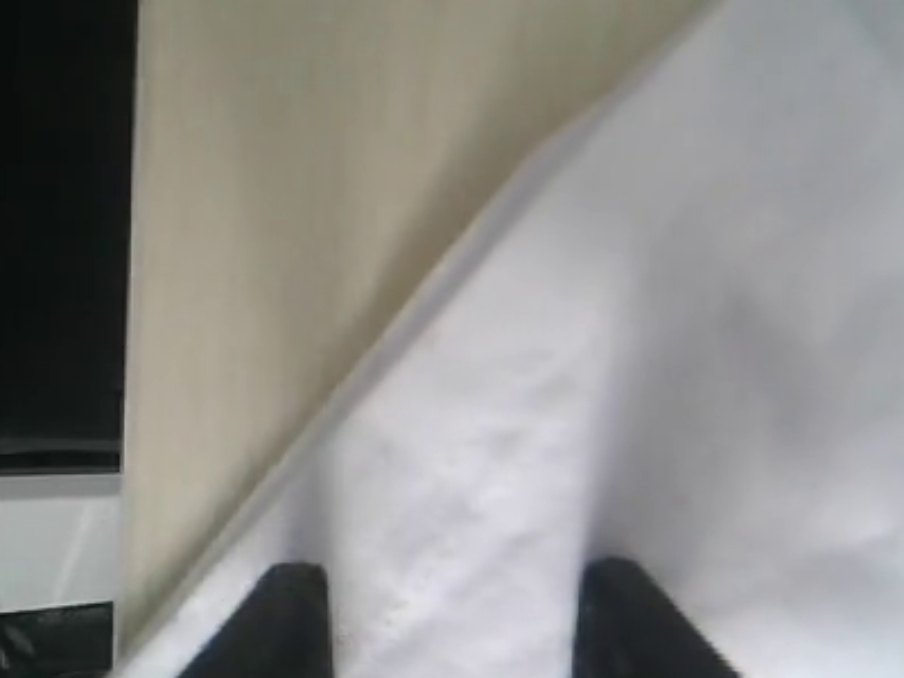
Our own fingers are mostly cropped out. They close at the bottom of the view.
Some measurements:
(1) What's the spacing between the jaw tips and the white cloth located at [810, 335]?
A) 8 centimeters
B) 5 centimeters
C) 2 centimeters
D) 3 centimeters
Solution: B)
